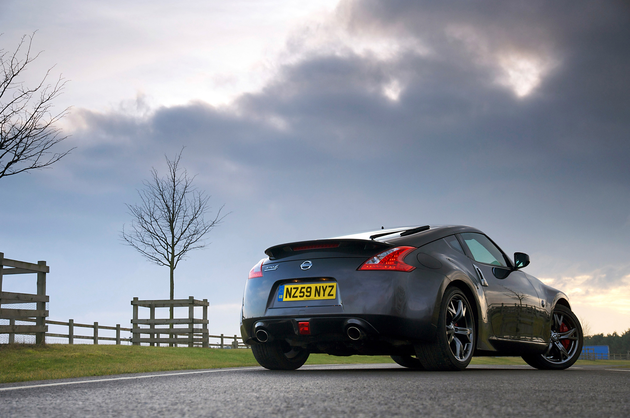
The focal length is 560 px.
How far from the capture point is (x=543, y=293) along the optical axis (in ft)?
21.3

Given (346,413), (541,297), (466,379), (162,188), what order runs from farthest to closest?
1. (162,188)
2. (541,297)
3. (466,379)
4. (346,413)

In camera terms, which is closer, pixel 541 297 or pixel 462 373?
pixel 462 373

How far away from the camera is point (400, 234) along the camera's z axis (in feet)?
17.0

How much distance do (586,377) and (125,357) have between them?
29.8 ft

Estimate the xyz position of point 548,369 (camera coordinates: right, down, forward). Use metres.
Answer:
(2.73, 1.88, 6.57)

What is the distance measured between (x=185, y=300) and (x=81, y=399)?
14.6 metres

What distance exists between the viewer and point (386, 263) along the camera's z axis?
4.68m

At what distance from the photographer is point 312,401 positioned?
2752 mm

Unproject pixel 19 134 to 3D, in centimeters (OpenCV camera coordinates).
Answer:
(-662, -166, 1255)

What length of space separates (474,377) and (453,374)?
264 mm

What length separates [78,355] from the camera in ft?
35.0

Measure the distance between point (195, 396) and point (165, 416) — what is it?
711mm

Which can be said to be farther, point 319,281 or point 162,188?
point 162,188

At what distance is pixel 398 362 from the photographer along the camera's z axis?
6.75 metres

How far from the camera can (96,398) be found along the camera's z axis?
10.4 feet

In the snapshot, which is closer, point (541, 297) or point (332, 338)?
point (332, 338)

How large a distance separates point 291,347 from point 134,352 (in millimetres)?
7590

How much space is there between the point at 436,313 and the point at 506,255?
2.04 m

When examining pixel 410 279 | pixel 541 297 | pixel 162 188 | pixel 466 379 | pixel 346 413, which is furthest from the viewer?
pixel 162 188

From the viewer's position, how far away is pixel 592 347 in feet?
238

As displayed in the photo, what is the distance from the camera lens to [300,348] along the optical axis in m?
5.76

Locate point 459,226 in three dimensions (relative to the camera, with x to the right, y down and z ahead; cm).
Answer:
(149, 18, 580)
